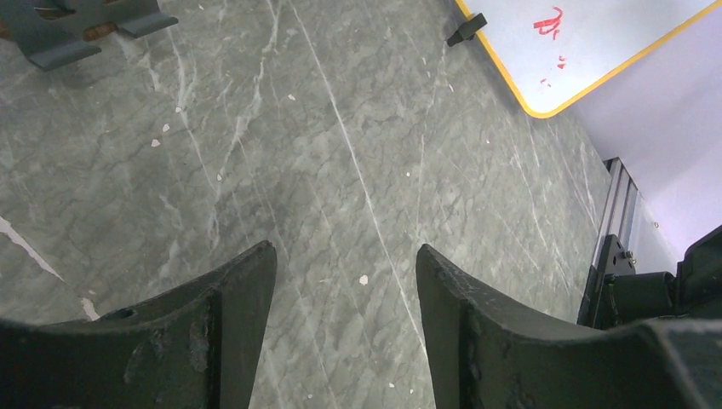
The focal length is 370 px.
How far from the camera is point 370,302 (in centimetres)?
24.1

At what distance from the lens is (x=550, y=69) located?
38.6 cm

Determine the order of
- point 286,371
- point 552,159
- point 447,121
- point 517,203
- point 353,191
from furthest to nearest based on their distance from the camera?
point 552,159 > point 517,203 > point 447,121 > point 353,191 > point 286,371

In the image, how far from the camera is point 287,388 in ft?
0.639

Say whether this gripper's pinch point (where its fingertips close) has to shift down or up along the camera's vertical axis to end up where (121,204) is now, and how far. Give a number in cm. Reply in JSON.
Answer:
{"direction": "up", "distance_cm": 1.9}

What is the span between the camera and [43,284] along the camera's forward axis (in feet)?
0.487

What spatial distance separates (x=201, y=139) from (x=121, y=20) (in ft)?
0.224

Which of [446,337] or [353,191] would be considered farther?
[353,191]

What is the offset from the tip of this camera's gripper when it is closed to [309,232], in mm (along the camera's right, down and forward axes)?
(-25, -2, 79)

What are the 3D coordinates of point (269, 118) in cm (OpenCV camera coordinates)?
(-5.7, -5.6, 23.3)

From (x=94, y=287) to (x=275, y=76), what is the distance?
161 millimetres

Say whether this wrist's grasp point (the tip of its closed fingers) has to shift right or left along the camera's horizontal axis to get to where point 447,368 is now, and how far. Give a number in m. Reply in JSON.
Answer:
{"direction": "right", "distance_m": 0.029}

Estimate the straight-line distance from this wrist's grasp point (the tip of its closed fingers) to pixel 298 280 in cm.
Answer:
7.7

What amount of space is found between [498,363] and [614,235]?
538 millimetres

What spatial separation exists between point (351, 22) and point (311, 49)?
0.059 metres

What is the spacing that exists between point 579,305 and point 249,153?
1.276ft

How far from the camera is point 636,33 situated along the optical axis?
36.7cm

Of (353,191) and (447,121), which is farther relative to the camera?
(447,121)

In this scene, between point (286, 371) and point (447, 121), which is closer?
point (286, 371)

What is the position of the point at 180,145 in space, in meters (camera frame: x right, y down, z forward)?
(-0.096, -0.033, 0.196)

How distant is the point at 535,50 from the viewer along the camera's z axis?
383 millimetres

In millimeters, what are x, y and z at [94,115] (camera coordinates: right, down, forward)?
(-128, -44, 175)

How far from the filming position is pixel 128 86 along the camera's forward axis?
18.8 centimetres

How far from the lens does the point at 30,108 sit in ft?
0.529

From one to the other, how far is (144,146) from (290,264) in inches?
3.90

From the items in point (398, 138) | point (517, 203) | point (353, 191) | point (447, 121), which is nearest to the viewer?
point (353, 191)

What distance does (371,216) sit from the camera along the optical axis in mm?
262
